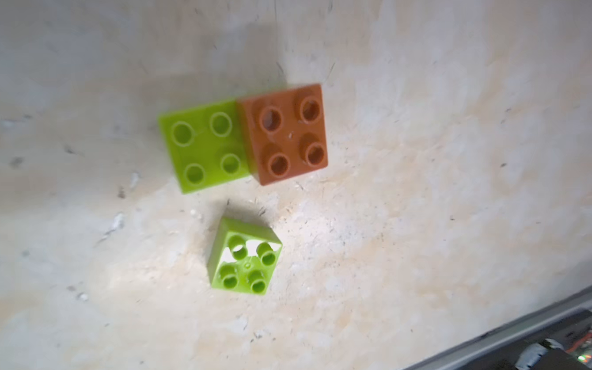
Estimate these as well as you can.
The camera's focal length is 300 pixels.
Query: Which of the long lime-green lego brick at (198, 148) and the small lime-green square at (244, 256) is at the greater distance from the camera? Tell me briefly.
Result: The small lime-green square.
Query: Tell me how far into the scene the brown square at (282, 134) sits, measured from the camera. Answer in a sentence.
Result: I'd say 0.118 meters.
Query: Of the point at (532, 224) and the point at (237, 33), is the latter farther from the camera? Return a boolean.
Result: False
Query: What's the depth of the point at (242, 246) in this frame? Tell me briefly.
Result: Looks like 0.146 meters.
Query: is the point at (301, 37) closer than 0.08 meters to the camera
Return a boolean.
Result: False
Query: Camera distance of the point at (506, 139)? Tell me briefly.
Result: Somewhere near 0.226 meters.
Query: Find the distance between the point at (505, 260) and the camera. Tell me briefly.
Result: About 0.271 meters.
